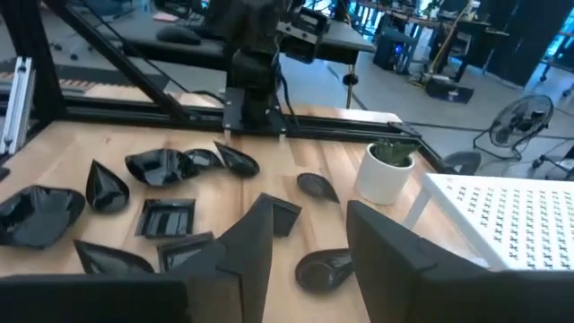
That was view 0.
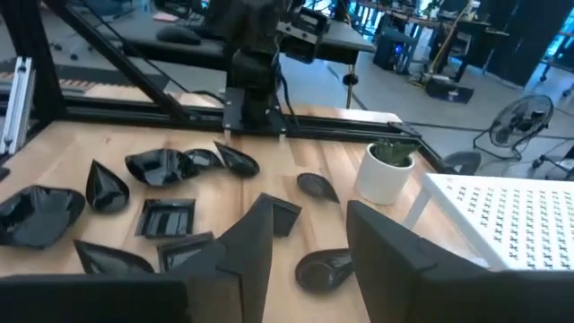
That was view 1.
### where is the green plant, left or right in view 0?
Right

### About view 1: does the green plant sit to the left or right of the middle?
Right

